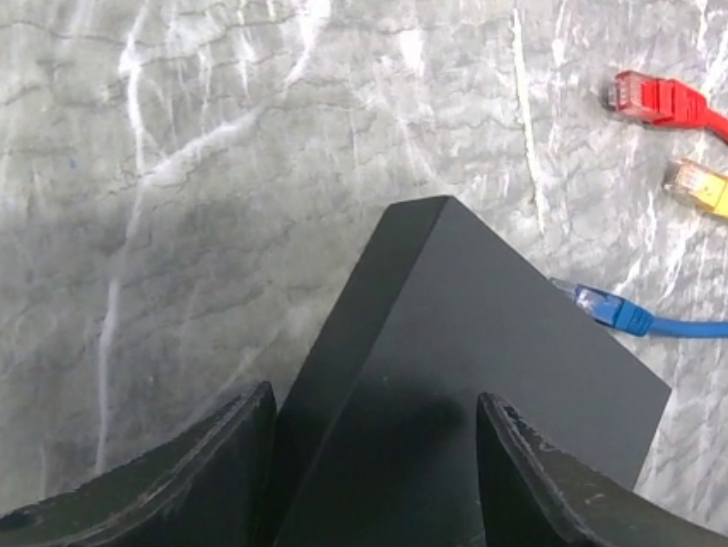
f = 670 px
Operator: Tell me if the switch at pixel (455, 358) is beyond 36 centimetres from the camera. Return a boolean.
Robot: False
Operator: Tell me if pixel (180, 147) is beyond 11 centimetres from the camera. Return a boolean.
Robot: True
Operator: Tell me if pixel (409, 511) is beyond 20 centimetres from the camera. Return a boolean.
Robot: False
